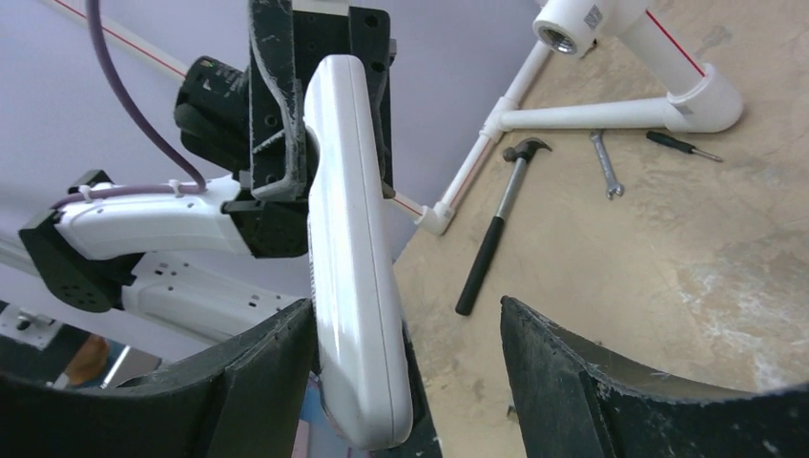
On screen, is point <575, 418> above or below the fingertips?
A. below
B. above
A. below
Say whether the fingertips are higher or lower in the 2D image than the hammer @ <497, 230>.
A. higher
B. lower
B. lower
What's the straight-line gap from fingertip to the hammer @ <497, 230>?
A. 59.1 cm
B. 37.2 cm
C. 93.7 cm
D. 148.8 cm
B. 37.2 cm
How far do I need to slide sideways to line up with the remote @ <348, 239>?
1.6 cm left
